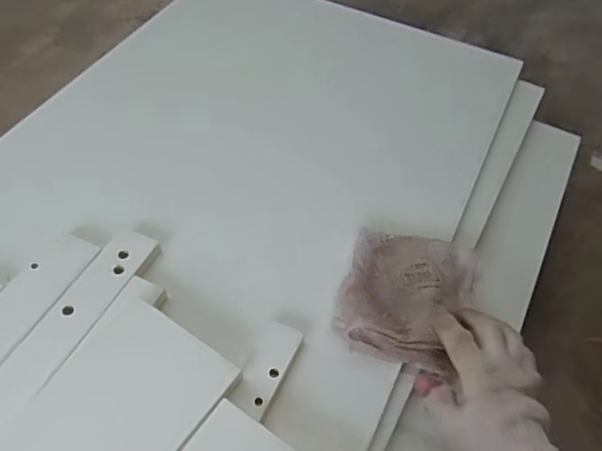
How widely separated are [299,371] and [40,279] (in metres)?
0.295

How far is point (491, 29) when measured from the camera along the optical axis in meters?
1.276

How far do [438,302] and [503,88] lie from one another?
0.406m

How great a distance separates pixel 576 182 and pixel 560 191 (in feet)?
0.934

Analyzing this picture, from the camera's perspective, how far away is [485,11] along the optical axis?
4.323 ft

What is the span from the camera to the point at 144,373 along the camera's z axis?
1.729ft

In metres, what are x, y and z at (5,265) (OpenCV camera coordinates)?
(-0.326, 0.044, 0.599)

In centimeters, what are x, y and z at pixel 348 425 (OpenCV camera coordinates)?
(4.6, 19.4, 52.3)

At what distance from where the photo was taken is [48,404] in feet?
1.675

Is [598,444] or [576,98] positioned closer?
[598,444]

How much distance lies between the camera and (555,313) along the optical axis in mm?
793

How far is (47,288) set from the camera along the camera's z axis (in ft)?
1.888

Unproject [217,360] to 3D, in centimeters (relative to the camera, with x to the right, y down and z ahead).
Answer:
(-8.0, 13.0, 52.2)

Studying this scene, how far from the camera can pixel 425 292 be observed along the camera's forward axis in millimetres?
593

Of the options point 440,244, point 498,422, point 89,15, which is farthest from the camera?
point 89,15

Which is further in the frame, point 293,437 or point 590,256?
point 590,256

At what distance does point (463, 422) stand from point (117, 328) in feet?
1.132

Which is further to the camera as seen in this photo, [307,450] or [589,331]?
[589,331]

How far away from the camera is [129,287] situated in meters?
0.580

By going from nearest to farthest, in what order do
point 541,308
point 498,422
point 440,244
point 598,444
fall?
point 498,422 < point 440,244 < point 598,444 < point 541,308

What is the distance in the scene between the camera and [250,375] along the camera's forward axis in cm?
52.9

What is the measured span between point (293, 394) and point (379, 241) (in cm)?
19.7
